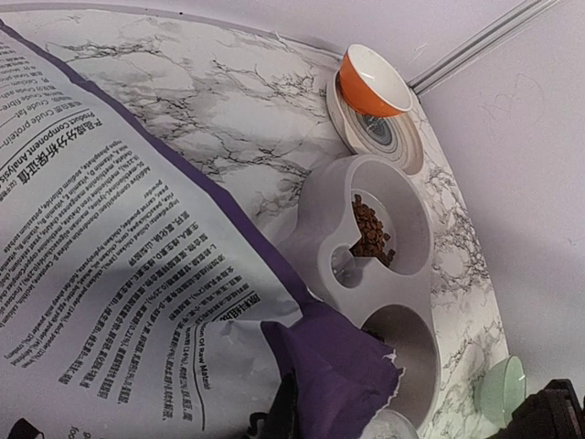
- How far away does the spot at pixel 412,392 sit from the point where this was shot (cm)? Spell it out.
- twenty-six centimetres
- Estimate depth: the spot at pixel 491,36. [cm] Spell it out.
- forty-eight centimetres
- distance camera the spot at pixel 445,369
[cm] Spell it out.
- thirty-five centimetres
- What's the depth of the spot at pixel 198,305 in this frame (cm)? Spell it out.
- eleven centimetres
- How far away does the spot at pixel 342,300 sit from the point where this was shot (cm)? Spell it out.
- twenty-two centimetres
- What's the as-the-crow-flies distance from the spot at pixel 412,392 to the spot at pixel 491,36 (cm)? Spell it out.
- sixty-seven centimetres
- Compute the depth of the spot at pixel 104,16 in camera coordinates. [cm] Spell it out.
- twenty-three centimetres
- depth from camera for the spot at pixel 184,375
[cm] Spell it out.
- nine centimetres
